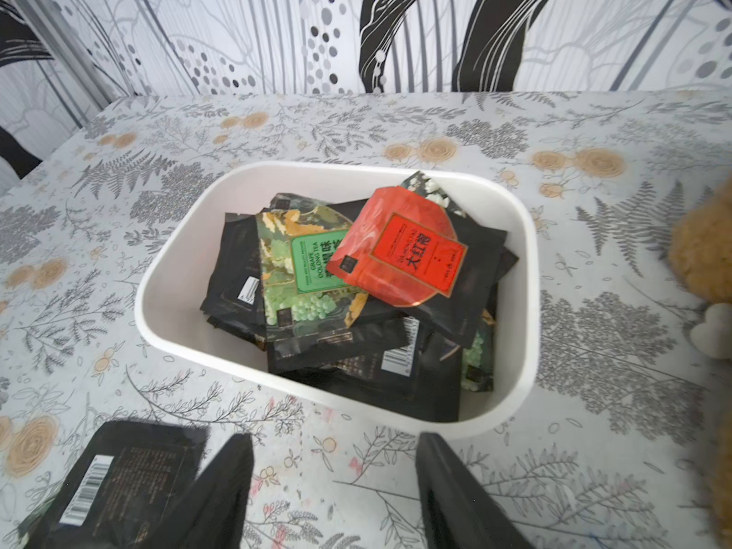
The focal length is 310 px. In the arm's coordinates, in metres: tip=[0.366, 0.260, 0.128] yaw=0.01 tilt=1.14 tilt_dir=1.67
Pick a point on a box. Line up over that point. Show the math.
Box: pixel (147, 323)
Going straight down, the gripper lands at: (370, 491)
Offset right in the image ≈ -0.131 m
Offset up in the image ≈ 0.078 m
Image right, in the arm's axes = (cos(yaw), sin(yaw)) = (cos(0.01), sin(0.01)) = (1.000, 0.010)
Image up, in the arm's axes = (-sin(yaw), cos(yaw)) = (-0.010, 1.000)
Move = offset right × image right + offset up × image up = -0.131 × (1.000, 0.010) + 0.078 × (-0.010, 1.000) = (-0.132, 0.077) m
Goal = tip + move = (0.366, 0.260) + (-0.132, 0.077) = (0.234, 0.337) m
Length of the move = √((-0.132)² + 0.077²) = 0.153 m
Already lined up (within 0.02 m)? 0.153 ≥ 0.02, so no
